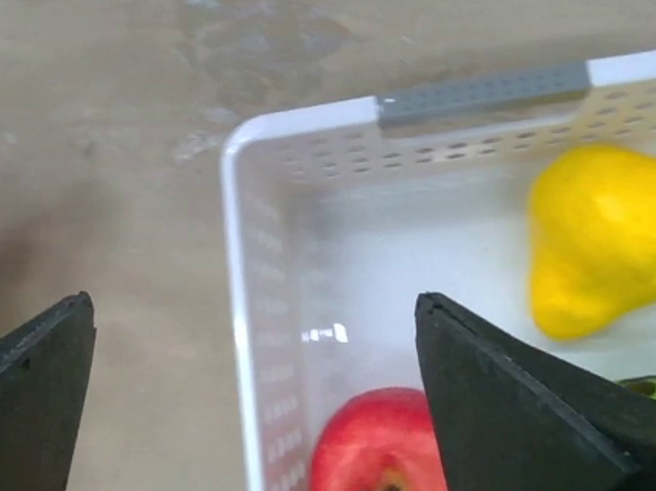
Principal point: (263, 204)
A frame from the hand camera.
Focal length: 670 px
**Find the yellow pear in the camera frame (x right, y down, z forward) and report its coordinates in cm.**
(13.5, 1.1, 24.9)

